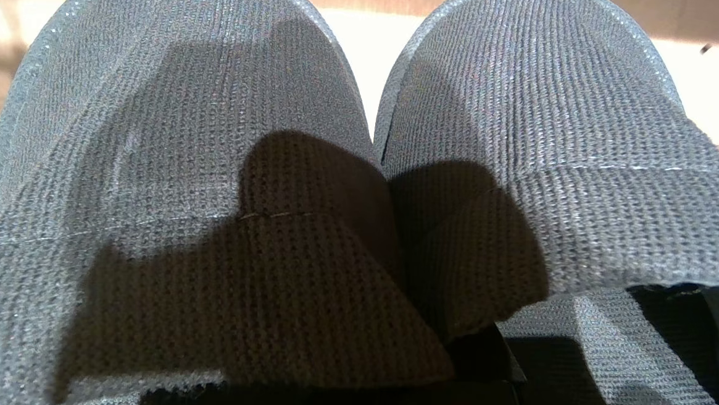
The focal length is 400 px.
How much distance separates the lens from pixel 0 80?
1.551ft

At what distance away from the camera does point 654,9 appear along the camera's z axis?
0.47 metres

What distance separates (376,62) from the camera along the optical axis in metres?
0.48

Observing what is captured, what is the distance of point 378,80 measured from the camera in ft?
1.58

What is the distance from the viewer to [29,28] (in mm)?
462

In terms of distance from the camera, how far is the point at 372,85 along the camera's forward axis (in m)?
0.48

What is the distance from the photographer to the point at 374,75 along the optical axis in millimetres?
481

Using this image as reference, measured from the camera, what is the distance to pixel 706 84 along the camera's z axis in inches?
19.34

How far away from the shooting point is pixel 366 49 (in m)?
0.48
